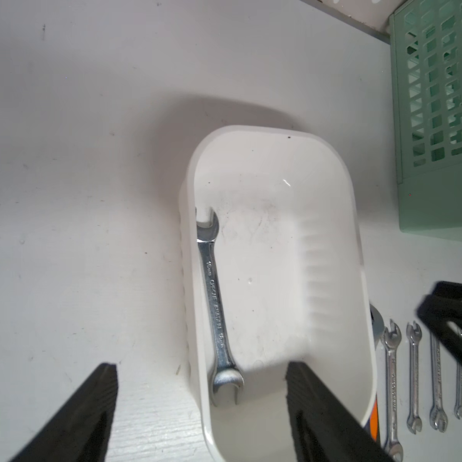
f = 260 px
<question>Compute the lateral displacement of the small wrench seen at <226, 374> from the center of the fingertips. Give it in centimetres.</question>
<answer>2.2 to the right</answer>
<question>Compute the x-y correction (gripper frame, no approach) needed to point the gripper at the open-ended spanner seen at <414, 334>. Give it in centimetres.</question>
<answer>28.0 to the right, 18.8 down</answer>
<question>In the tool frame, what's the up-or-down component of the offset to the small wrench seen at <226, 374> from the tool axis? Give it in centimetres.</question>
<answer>14.0 down</answer>
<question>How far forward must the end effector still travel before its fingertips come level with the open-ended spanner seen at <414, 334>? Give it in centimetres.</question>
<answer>18.3</answer>
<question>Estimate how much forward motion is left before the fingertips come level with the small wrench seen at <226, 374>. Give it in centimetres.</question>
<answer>9.7</answer>
